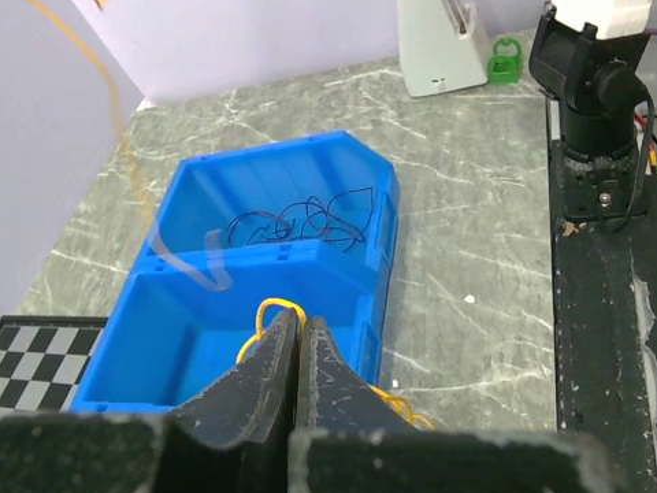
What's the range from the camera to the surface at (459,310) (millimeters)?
502 mm.
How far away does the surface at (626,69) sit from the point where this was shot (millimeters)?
438 mm.
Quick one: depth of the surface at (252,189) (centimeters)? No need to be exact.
63 cm.
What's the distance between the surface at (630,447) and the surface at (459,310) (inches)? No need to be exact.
7 in.
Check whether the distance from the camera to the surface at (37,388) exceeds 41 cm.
Yes.
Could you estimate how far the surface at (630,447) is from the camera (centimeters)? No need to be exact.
38 cm.
